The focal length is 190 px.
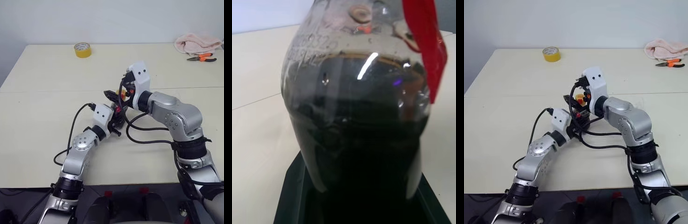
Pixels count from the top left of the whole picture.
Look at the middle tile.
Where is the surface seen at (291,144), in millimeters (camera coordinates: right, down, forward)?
(-49, 30, 169)

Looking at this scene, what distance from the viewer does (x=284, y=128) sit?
0.614ft

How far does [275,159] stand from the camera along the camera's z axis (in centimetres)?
15.5

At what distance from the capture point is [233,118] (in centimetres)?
19.9

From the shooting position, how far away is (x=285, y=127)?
7.44 inches

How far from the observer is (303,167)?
0.068 m

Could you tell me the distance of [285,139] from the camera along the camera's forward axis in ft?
0.573

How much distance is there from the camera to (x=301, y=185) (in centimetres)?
6.1

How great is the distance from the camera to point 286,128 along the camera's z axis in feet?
0.613

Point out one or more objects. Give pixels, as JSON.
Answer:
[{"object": "dark drink", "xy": [363, 154]}, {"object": "bottle", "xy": [358, 116]}]
